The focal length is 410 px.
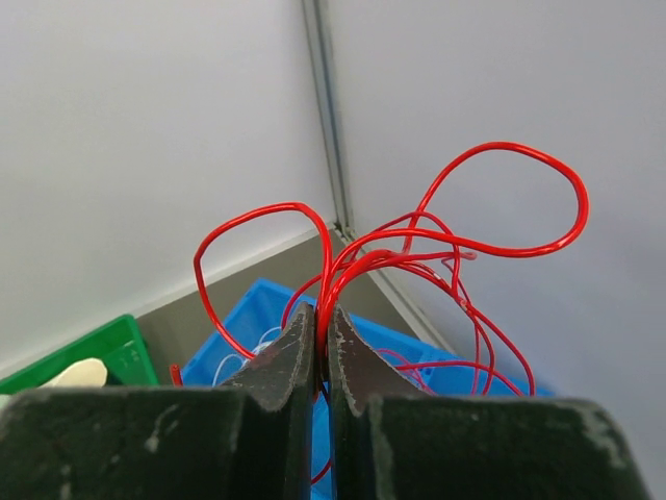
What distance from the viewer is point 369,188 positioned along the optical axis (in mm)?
756

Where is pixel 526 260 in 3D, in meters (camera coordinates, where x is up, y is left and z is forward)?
(-0.008, -0.216, 0.455)

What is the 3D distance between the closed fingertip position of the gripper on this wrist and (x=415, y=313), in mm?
648

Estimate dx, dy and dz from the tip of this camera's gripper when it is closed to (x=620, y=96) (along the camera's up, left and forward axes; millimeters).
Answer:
(133, -210, 140)

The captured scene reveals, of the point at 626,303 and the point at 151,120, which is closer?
the point at 626,303

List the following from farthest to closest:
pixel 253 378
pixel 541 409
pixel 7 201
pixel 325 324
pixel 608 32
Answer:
pixel 7 201, pixel 608 32, pixel 325 324, pixel 253 378, pixel 541 409

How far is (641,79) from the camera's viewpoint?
273 mm

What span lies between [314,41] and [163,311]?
22.53 inches

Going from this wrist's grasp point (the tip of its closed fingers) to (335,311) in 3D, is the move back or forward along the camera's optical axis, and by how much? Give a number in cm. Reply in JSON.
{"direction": "back", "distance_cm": 1.9}

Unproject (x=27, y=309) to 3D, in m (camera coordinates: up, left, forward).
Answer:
(-0.101, 0.549, 0.725)

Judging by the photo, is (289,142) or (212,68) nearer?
(212,68)

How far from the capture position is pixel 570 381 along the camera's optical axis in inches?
18.50

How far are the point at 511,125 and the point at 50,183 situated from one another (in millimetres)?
649

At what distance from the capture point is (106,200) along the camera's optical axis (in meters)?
0.674

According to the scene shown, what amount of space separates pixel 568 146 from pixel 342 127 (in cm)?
46.6

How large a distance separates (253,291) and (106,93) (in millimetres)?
363

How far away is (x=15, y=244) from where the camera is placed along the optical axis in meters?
0.649

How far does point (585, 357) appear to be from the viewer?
43.2 cm

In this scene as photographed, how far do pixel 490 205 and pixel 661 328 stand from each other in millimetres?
201

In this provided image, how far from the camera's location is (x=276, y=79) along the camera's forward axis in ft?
2.246

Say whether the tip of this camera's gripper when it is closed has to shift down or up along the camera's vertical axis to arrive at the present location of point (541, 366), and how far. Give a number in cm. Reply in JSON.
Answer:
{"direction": "down", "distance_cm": 12.1}

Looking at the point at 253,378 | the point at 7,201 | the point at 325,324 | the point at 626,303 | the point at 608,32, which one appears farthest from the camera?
the point at 7,201

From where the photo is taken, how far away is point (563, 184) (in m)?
0.368

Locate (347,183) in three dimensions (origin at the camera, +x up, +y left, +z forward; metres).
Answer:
(0.144, -0.030, 0.848)

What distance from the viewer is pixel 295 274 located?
83.1 cm

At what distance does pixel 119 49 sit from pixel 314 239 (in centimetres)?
49.1
